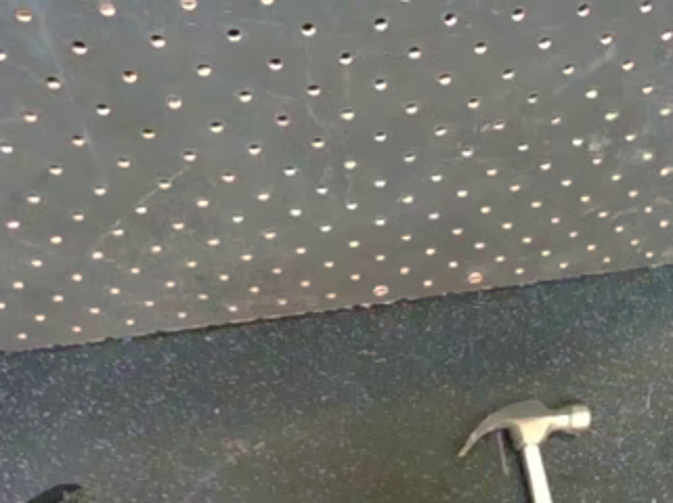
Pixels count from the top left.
left or right: which way must the hammer at (x=527, y=420) shift to be centred horizontally in the frame? -> left
Up or down in the image: which way must the pegboard at (x=145, y=116) move to reach the hammer at (x=527, y=420)? -> down
left or right: which way does the hammer at (x=527, y=420) go to reach the pegboard at (x=145, y=116)? -> left
